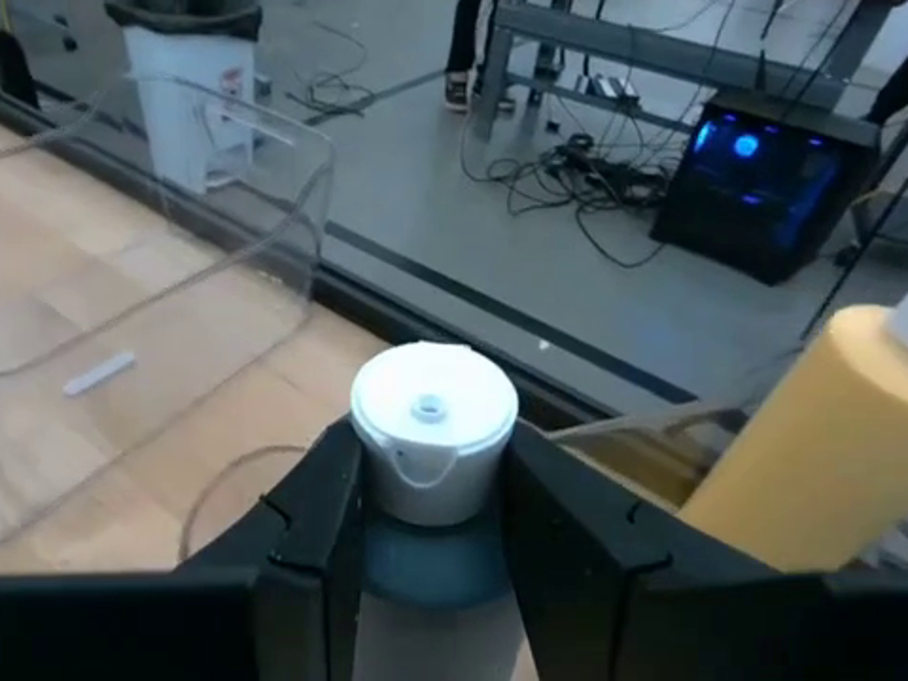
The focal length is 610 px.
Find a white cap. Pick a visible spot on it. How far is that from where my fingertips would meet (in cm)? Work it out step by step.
Where the fingertips would meet: at (428, 447), depth ≈ 10.9 cm
White cap: at (434, 396), depth ≈ 10.0 cm
Forward = object depth - fingertip depth = 10.0 - 10.9 = -0.9 cm
Right of the fingertips ≈ 0.0 cm
Down from the fingertips ≈ -1.0 cm
Distance = sqrt(forward^2 + right^2 + down^2) = sqrt((-0.9)^2 + 0.0^2 + (-1.0)^2) = 1.3 cm
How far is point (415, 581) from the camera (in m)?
0.097
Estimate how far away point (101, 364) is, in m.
0.252
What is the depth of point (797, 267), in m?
1.957
